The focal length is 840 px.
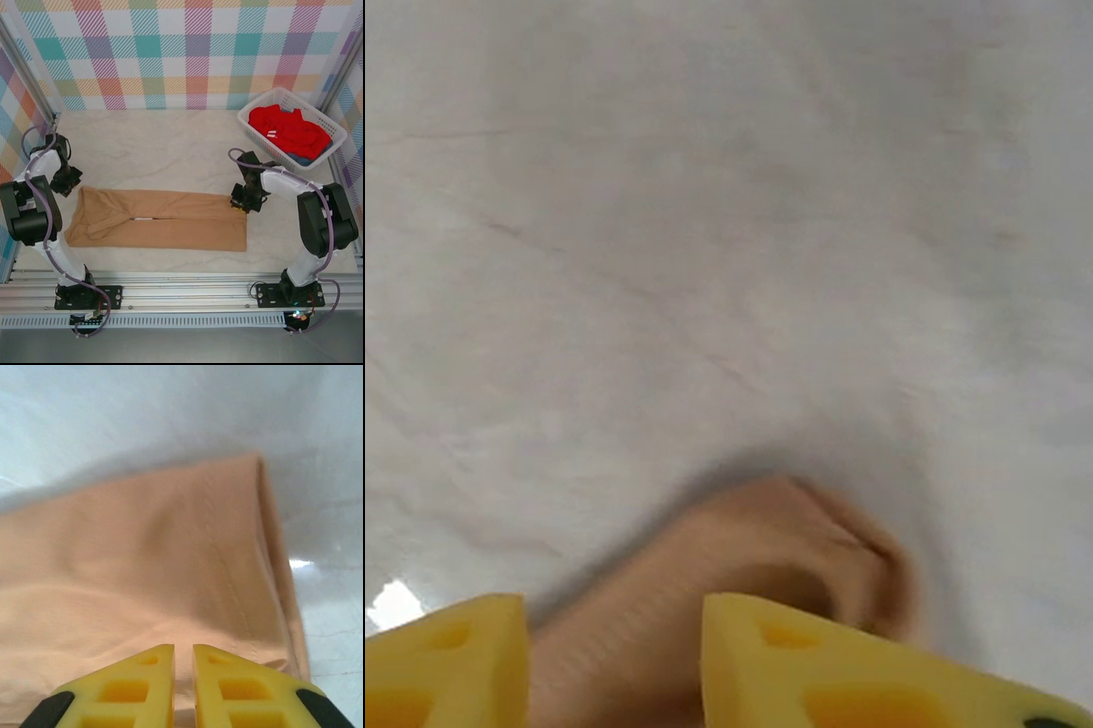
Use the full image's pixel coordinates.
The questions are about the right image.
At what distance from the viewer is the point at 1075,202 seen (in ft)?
0.437

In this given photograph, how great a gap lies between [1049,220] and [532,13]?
0.273ft

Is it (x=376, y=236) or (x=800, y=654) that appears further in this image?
(x=376, y=236)

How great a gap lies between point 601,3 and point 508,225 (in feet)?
0.114

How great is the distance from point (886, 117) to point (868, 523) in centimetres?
6.5

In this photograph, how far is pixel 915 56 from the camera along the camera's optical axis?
123mm

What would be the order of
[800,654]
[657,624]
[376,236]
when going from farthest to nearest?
[657,624] > [376,236] > [800,654]

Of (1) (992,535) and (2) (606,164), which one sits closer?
(2) (606,164)

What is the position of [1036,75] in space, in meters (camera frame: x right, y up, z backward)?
(0.044, 0.042, -0.126)

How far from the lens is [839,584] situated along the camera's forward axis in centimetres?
14.0

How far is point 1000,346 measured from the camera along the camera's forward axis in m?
0.138

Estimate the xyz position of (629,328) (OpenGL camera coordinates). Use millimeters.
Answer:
(-16, 6, -128)

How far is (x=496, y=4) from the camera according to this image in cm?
11.2

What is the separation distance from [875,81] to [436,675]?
0.098 metres

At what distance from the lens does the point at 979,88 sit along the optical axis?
126mm

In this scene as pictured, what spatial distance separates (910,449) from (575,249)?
0.063m

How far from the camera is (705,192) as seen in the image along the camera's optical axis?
0.407ft

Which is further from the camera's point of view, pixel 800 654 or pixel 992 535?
pixel 992 535

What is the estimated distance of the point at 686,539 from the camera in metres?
0.138

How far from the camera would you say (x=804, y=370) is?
0.135 metres

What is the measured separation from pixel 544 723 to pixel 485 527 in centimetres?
3.7

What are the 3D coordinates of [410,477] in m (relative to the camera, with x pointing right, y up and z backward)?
(-0.051, -0.018, -0.130)

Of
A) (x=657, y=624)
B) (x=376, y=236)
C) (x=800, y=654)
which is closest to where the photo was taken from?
(x=800, y=654)
